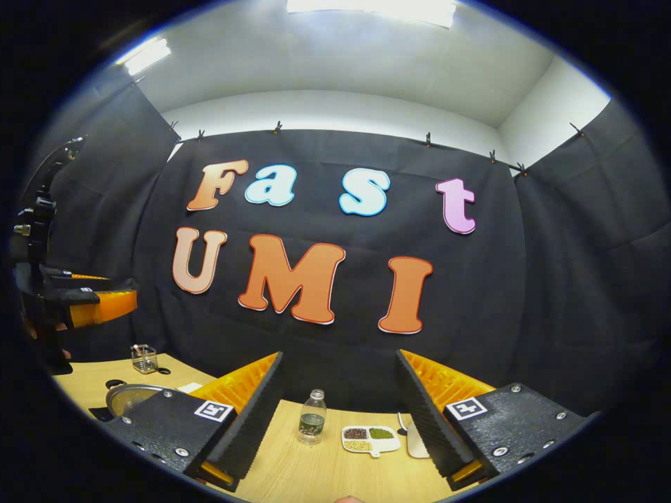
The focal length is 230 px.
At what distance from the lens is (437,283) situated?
72.6 centimetres

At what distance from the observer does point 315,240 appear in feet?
2.56

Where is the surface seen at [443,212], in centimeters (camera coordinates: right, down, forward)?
(41.6, -17.5, 78.6)

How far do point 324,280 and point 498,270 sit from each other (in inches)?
26.71

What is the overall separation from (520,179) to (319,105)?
1786 millimetres

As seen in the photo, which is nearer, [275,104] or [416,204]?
[416,204]

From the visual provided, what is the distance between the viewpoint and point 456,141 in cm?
156.2

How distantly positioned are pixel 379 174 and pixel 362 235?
11.98 inches

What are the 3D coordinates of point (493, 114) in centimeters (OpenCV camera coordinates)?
(162.7, -164.3, 144.9)

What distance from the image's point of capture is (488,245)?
2.421 feet

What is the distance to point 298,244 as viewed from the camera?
2.543 feet

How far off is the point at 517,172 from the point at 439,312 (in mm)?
928

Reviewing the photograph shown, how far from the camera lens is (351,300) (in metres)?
0.74

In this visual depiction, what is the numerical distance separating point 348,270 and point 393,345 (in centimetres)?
34.2

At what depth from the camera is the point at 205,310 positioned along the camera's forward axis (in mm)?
729

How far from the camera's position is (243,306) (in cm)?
74.1

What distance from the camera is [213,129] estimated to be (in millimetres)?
1630

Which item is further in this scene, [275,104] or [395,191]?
[275,104]

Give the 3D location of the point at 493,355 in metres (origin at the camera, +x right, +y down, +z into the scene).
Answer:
(0.605, 0.449, 0.615)

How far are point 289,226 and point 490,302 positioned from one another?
820 mm

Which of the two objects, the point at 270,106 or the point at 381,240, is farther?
the point at 270,106
